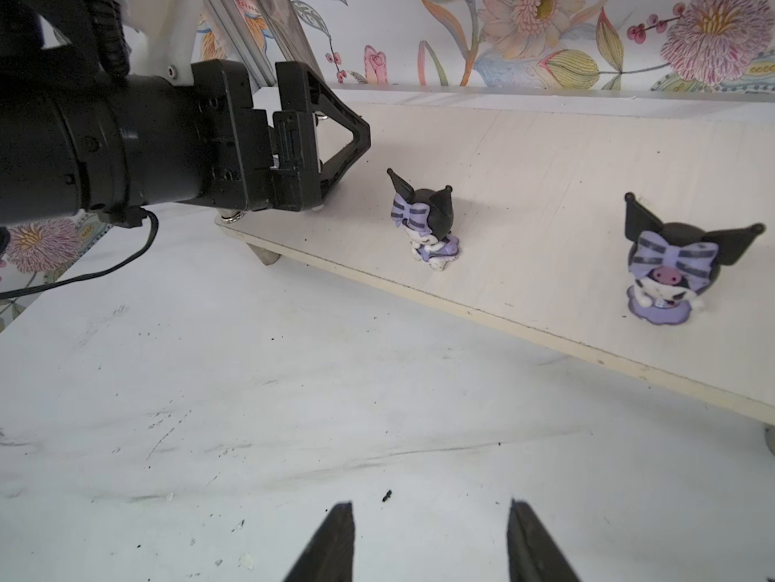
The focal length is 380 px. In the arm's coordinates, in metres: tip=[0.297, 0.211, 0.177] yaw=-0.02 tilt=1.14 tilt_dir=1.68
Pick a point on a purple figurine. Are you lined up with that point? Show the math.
Purple figurine: at (678, 256)
Where the gripper would land if lowered vertically: (497, 574)
Gap right in the image ≈ 0.104 m
Gap up in the image ≈ 0.098 m
Image right, in the arm's axes = (cos(yaw), sin(yaw)) = (cos(-0.02), sin(-0.02)) = (1.000, -0.020)
Image up, in the arm's axes = (-sin(yaw), cos(yaw)) = (0.020, 1.000)
Move = gap right * image right + gap up * image up = 0.104 * (1.000, -0.020) + 0.098 * (0.020, 1.000) = (0.106, 0.096) m
New position = tip + move = (0.297, 0.211) + (0.106, 0.096) = (0.403, 0.307) m
Length of the move = sqrt(0.106^2 + 0.096^2) = 0.143 m
Lined up (within 0.02 m)? 0.143 >= 0.02, so no
